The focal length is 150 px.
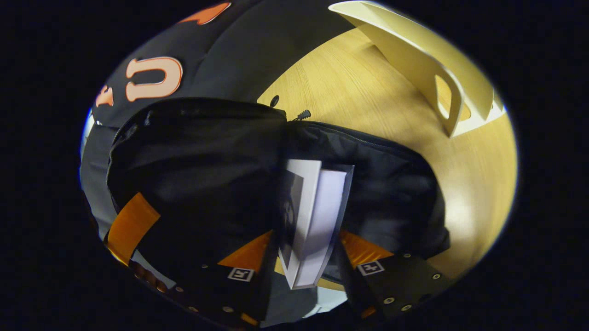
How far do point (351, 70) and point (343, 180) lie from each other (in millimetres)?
301

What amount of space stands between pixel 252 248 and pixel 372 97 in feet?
0.950

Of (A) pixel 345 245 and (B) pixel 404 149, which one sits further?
(B) pixel 404 149

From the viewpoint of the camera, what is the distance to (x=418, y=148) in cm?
14.7

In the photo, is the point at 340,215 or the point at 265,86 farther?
the point at 265,86

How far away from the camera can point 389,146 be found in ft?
0.548

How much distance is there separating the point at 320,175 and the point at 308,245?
58 mm

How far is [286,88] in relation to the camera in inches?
15.98

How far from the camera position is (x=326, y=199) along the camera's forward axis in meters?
0.090

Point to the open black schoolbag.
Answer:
(193,151)

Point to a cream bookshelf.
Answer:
(437, 69)

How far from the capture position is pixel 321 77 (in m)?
0.299

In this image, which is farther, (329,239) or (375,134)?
(375,134)

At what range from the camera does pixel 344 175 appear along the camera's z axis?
0.090m

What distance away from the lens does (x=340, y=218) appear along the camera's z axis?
93 millimetres

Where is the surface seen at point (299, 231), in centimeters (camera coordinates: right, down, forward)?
(0.3, 5.3, 10.2)

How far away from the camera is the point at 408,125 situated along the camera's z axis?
157 mm

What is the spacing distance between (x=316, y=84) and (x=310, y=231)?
1.186ft

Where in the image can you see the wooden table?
(368,105)

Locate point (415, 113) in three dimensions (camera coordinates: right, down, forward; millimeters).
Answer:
(172, -92, 146)

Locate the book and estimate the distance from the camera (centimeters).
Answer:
(310, 220), 9.0 centimeters
